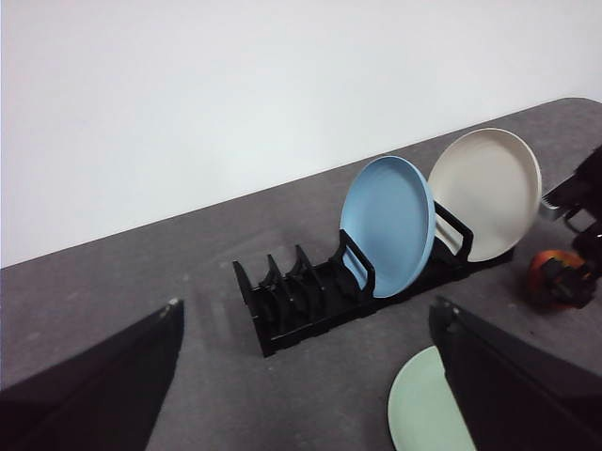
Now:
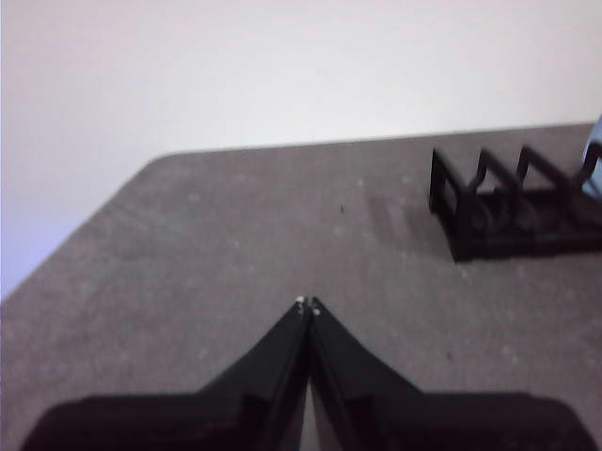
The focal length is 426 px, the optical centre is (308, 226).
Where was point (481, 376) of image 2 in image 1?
out of view
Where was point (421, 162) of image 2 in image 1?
[234, 238]
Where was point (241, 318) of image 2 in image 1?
out of view
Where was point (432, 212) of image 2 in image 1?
[245, 304]
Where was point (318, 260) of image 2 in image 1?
hidden
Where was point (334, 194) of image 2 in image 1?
[165, 298]
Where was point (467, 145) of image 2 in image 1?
[268, 209]
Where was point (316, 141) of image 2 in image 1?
[139, 224]
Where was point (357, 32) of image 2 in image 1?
[149, 131]
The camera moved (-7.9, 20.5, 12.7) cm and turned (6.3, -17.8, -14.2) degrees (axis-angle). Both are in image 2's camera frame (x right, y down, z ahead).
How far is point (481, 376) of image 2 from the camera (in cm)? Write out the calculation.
Match in image 1: out of view, so can't triangulate
Depth ≈ 30.1 cm
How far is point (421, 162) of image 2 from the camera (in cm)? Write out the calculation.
Match in image 1: (234, 238)
Lens distortion: small
Without the rotation = (234, 238) rotated by (-6.3, 17.8, 14.2) degrees = (360, 283)
Parallax in y = 283 - 162 = 121 px
Pixels from centre = 283 - 226 = 57 px
Depth = (focal length × move down - pixels from centre × move ahead) / parallax = (426 × 20.5 - 57 × 12.7) / 121 = (8733 - 723.9) / 121 = 8009.1 / 121 = 66.2 cm
